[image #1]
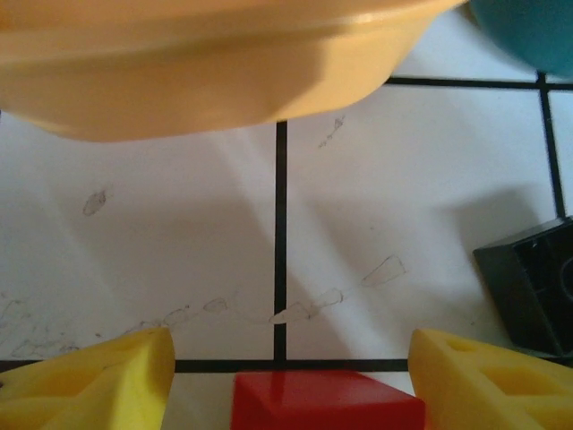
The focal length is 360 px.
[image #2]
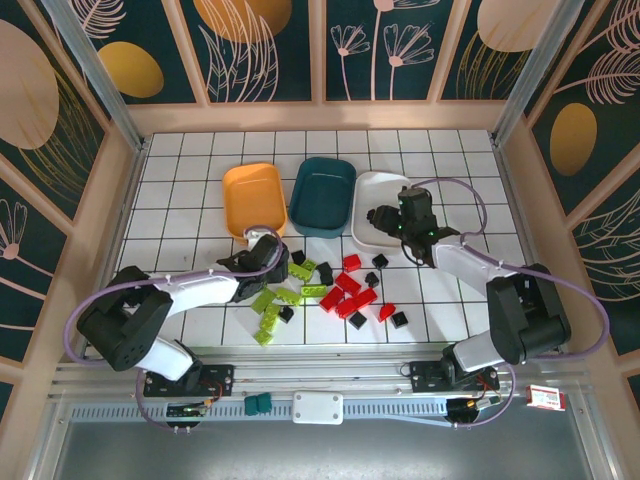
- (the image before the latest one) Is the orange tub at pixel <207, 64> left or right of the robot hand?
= left
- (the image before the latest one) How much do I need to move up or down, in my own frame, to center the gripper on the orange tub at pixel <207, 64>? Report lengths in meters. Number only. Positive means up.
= +0.068
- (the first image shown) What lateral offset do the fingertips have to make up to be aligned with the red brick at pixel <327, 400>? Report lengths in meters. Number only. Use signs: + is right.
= +0.008
